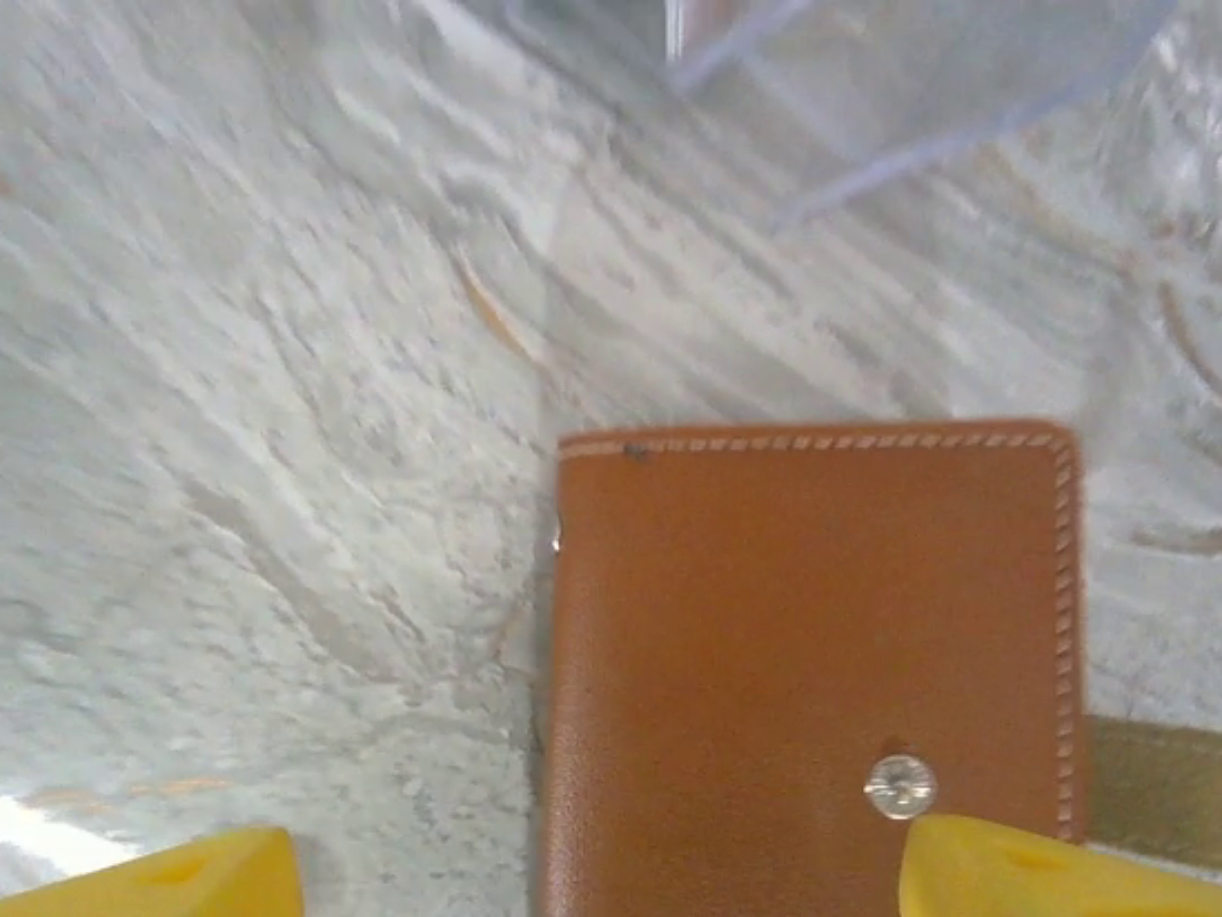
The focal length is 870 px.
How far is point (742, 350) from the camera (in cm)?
15.7
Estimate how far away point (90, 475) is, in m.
0.143
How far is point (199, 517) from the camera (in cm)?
14.5
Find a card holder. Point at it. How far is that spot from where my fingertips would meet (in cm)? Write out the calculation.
Where the fingertips would meet: at (602, 864), depth ≈ 9.3 cm
Card holder: at (813, 735), depth ≈ 12.7 cm
Ahead = object depth - fingertip depth = 12.7 - 9.3 = 3.4 cm
Right of the fingertips ≈ 3.1 cm
Down from the fingertips ≈ -0.6 cm
Straight-line distance = √(ahead² + right² + down²) = √(3.4² + 3.1² + (-0.6)²) = 4.6 cm
